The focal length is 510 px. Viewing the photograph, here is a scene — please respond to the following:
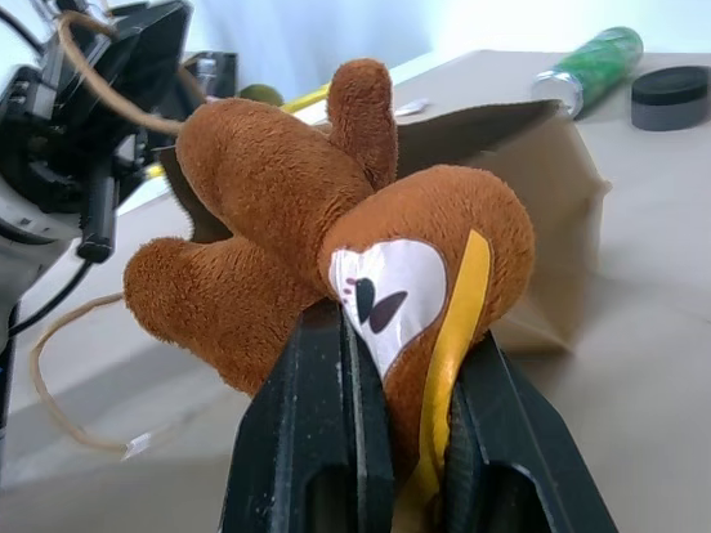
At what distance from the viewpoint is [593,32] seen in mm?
662

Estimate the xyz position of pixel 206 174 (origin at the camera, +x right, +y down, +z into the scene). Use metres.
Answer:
(-0.033, -0.020, 0.110)

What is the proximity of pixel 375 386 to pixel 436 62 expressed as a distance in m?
0.892

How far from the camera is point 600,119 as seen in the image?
507 millimetres

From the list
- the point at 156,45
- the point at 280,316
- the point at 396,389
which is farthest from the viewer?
the point at 156,45

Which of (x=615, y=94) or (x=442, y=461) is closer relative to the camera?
(x=442, y=461)

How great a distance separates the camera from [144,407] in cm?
34.2

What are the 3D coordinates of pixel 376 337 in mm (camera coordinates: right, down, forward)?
(3, 9, 67)

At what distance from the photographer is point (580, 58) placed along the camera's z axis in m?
0.538

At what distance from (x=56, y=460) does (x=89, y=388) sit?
0.207ft

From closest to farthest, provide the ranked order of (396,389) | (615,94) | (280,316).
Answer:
(396,389) → (280,316) → (615,94)

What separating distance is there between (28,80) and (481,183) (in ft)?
0.681

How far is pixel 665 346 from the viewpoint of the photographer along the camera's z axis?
26.3 cm

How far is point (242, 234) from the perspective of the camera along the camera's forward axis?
0.112 m

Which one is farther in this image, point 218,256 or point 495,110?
point 495,110

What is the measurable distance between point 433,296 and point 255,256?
55 millimetres

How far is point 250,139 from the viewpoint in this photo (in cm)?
10.7

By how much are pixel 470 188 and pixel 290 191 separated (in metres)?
0.040

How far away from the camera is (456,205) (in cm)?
7.1

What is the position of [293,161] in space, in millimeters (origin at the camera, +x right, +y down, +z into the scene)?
(-13, -21, 103)

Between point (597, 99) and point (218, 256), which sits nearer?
point (218, 256)

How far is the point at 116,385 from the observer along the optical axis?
372 millimetres

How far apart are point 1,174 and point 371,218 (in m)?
0.204
